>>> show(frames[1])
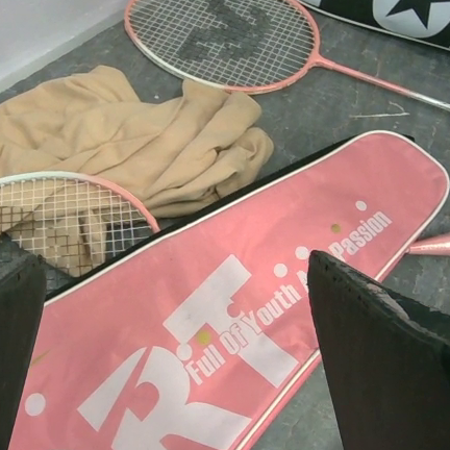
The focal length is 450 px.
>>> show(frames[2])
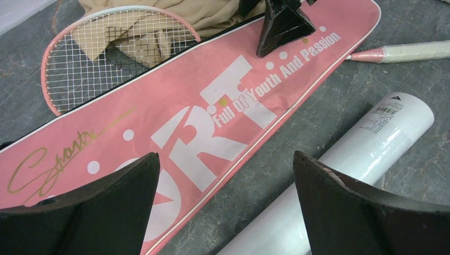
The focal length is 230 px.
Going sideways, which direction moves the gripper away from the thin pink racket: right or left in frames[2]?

Right.

